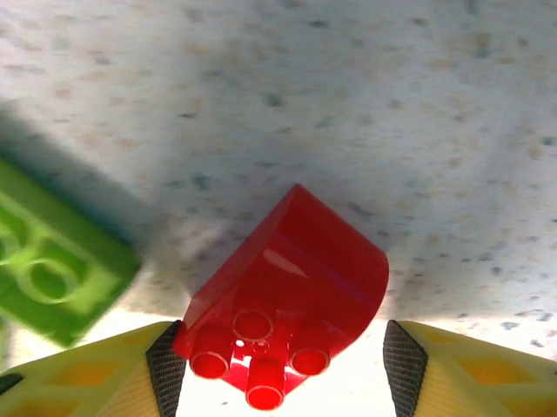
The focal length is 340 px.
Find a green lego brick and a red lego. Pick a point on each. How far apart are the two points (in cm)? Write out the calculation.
Green lego brick: pixel (64, 269), depth ≈ 8.2 cm
Red lego: pixel (298, 291), depth ≈ 7.4 cm
Offset across the image ≈ 5.7 cm
Depth offset = 8.2 - 7.4 = 0.8 cm
Distance = √(offset across the image² + depth offset²) = √(5.7² + 0.8²) = 5.8 cm
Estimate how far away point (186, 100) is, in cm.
7.6
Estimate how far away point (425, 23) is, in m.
0.069
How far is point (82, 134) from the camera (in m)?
0.080
